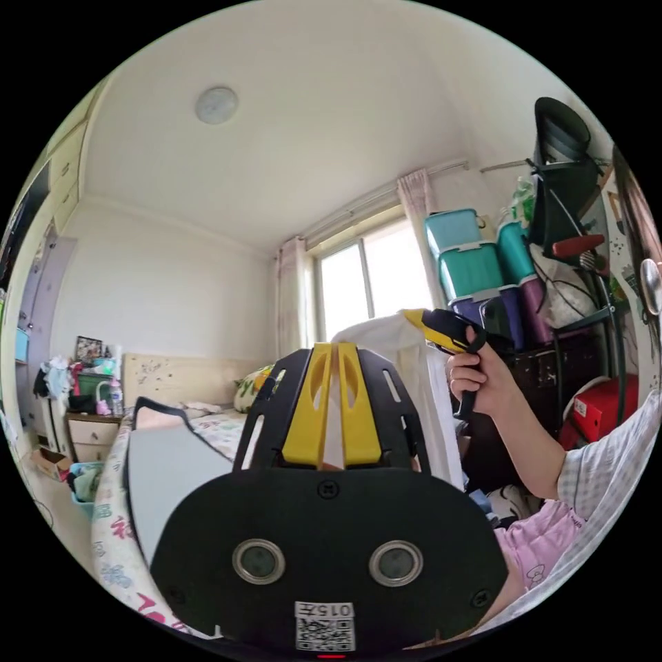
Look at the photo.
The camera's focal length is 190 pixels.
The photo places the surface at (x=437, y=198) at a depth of 1.67 m.
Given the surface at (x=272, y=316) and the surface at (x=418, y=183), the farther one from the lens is the surface at (x=272, y=316).
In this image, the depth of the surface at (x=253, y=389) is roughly 1.84 m.
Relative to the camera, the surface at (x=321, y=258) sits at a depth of 2.85 m.
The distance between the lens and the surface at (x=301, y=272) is 2.66 m.
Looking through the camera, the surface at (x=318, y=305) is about 2.78 m away.
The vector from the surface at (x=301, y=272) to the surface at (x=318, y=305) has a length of 0.54 m.
